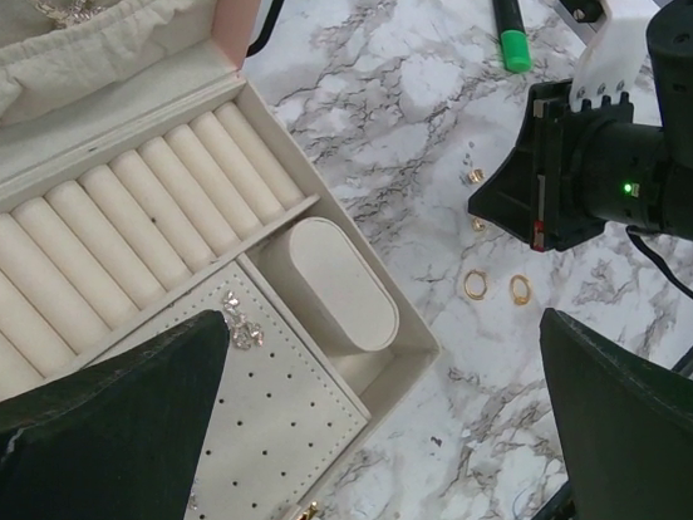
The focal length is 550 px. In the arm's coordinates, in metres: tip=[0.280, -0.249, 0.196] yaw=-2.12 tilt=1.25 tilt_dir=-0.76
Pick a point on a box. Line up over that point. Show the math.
Box: pixel (319, 398)
Spot straight below the gripper: (255, 362)
Offset right in the picture ≈ 0.030 m
Offset up in the picture ≈ -0.014 m
Picture right, in the arm's axes = (cos(yaw), sin(yaw)) = (cos(-2.12), sin(-2.12)) = (-0.522, -0.853)
Picture up, in the arm's axes = (-sin(yaw), cos(yaw)) = (0.853, -0.522)
Move = offset right × picture right + offset up × picture up = 0.030 × (-0.522, -0.853) + (-0.014) × (0.853, -0.522) = (-0.028, -0.018) m
Goal = tip + move = (0.280, -0.249) + (-0.028, -0.018) = (0.252, -0.267) m
Distance to move = √((-0.028)² + (-0.018)²) = 0.033 m
Already lined up (within 0.02 m)? 0.033 ≥ 0.02, so no
